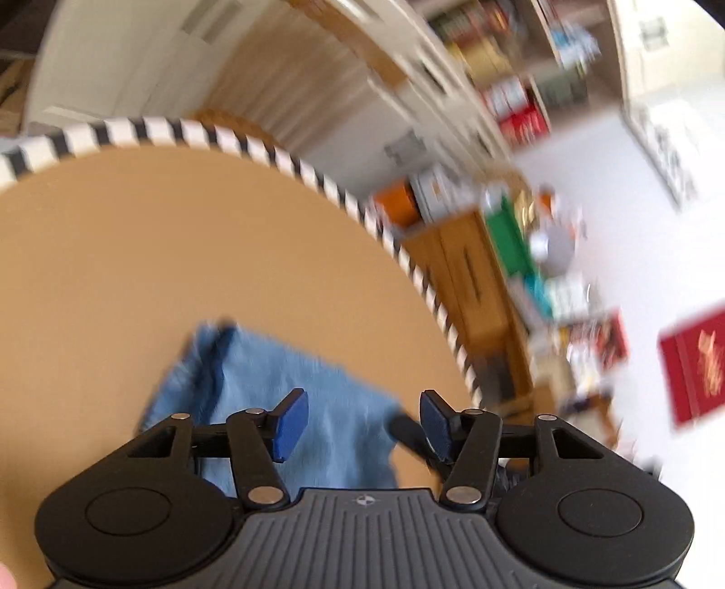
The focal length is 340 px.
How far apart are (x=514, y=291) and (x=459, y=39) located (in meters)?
0.861

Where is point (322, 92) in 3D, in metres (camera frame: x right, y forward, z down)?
(-0.136, 0.849, -0.678)

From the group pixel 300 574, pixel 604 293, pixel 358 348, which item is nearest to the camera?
pixel 300 574

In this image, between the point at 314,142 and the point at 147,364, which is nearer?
the point at 147,364

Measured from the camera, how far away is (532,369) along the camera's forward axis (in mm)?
829

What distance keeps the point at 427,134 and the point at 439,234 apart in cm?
42.0

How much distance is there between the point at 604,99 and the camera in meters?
0.983

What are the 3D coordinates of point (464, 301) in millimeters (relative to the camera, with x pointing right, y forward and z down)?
(291, 983, -46)

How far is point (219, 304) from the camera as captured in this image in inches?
10.08

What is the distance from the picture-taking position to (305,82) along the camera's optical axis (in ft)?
2.626

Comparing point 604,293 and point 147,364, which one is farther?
point 604,293

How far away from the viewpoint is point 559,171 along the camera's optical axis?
3.857 ft

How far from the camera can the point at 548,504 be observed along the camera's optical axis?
0.053 m

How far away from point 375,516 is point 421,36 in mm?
1123

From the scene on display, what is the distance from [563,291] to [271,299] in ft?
3.104

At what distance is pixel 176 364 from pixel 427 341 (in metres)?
0.393

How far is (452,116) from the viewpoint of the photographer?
103.9 cm

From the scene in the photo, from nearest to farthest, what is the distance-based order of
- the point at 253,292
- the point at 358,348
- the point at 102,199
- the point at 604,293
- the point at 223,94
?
1. the point at 102,199
2. the point at 253,292
3. the point at 358,348
4. the point at 223,94
5. the point at 604,293

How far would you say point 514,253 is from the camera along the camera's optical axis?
36.06 inches

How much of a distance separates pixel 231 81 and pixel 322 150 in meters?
0.456

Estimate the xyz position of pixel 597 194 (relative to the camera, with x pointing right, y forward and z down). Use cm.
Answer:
(93.8, 106.5, -49.6)

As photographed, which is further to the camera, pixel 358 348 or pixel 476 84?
pixel 476 84

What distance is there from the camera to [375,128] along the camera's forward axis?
41.68 inches
